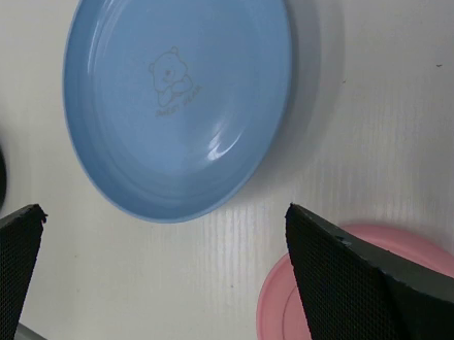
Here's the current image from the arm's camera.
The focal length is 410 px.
How far is the pink lid at (285, 337) from where the fingertips are (meters)?
0.14 metres
In the approach direction, what's the distance between the fingertips and the blue plate at (176, 74) (meters)?
0.15 metres
